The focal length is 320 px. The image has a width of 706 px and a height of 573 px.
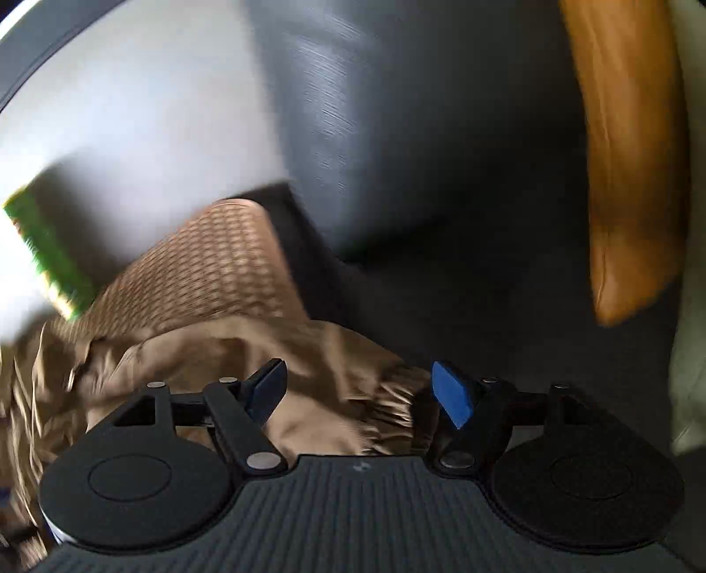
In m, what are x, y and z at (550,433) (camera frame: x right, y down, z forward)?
(0.044, 0.030, 0.059)

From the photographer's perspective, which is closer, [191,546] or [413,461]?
[191,546]

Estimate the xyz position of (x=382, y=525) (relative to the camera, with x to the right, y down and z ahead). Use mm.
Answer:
(5, 38, 45)

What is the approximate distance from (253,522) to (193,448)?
0.075 ft

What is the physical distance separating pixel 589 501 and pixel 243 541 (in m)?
0.061

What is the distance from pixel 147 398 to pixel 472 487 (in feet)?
0.265

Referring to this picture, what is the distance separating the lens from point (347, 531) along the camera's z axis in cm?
4.4

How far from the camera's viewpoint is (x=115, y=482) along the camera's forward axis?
4.4 centimetres

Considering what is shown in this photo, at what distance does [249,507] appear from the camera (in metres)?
0.046

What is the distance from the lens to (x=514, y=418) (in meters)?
0.076

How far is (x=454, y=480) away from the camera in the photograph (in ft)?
0.174

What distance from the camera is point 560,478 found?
0.046 metres

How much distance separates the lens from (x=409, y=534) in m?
0.043

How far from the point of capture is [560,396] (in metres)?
0.076

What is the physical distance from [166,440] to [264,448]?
0.86 inches

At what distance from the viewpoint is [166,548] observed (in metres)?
0.035

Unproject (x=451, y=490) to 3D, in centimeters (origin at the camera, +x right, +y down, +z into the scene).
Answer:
(1.8, 3.5, 5.1)

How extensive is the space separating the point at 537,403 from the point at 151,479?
0.303 feet
